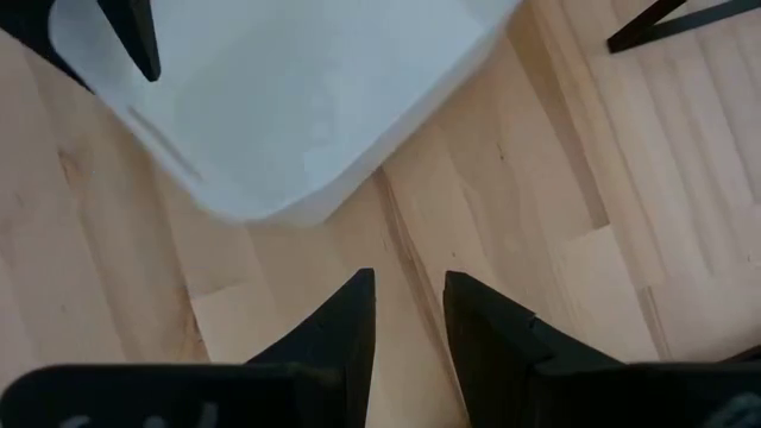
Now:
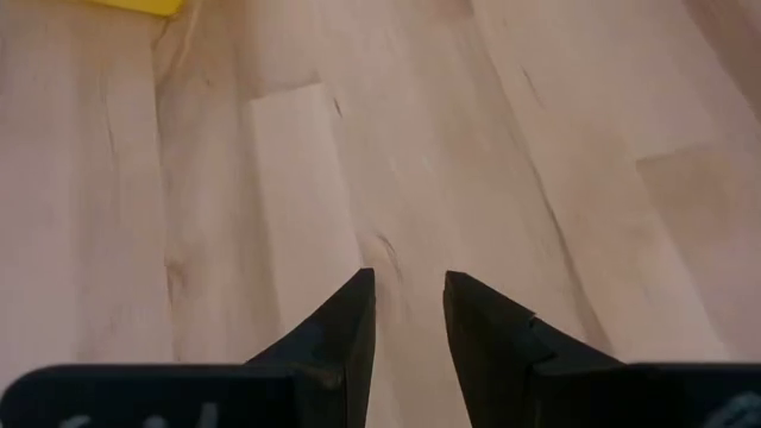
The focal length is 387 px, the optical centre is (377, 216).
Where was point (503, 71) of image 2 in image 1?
out of view
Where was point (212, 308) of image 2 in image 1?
[104, 183]
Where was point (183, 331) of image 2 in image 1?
[83, 201]
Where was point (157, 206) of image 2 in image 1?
[37, 106]
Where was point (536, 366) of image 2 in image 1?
on the gripper
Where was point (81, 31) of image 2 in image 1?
out of view
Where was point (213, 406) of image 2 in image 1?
on the gripper
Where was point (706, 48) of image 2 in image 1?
out of view
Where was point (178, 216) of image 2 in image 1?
[60, 114]
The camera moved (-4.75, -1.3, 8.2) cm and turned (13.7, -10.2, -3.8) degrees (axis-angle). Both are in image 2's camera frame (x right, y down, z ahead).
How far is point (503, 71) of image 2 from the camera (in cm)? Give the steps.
In image 1: out of view, so can't triangulate
Depth ≈ 20.6 cm
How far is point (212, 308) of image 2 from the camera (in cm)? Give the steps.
In image 1: (104, 183)
Lens distortion: small
Corrected for the turn = (104, 183) rotated by (-13.7, 10.2, 3.8) degrees = (196, 261)
Shift in y = 261 - 308 = -47 px
Pixels from centre = 261 - 216 = 45 px
Depth = (focal length * move down - pixels from centre * move ahead) / shift = (387 * (-1.3) - 45 * 8.2) / (-47) = (-503.1 - 369) / (-47) = -872.1 / (-47) = 18.6 cm
